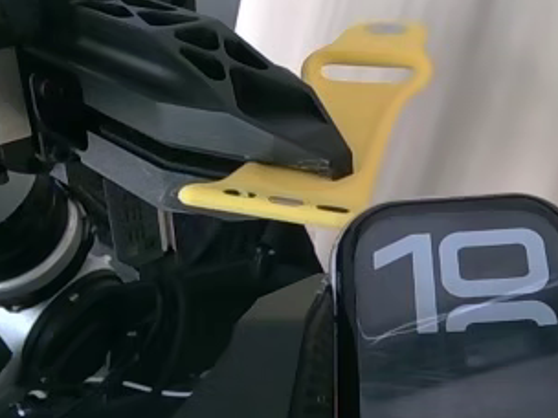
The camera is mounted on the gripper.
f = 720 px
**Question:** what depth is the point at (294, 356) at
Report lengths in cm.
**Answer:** roughly 7.7 cm

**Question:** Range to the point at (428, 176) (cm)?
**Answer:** roughly 28.0 cm

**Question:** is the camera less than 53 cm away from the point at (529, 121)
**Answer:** yes

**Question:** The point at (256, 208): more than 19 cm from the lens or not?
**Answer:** no

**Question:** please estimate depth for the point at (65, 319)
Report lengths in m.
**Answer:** roughly 0.359 m

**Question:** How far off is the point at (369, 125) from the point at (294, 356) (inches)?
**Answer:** roughly 3.6 in

